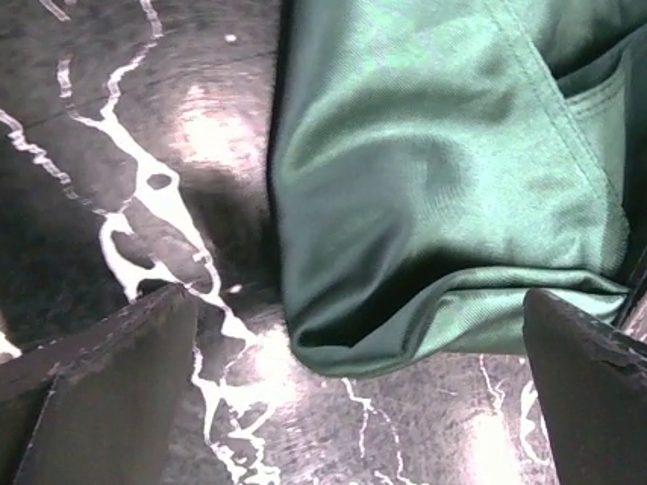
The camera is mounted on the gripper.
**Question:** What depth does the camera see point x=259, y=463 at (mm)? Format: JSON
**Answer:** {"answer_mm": 188}

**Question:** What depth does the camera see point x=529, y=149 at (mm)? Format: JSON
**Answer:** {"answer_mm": 190}

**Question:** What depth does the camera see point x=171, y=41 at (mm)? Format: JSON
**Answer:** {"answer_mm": 158}

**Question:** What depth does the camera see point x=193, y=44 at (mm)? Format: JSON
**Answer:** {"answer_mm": 160}

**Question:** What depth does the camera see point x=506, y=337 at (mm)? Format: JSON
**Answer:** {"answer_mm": 193}

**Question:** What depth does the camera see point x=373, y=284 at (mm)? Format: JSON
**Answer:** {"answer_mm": 169}

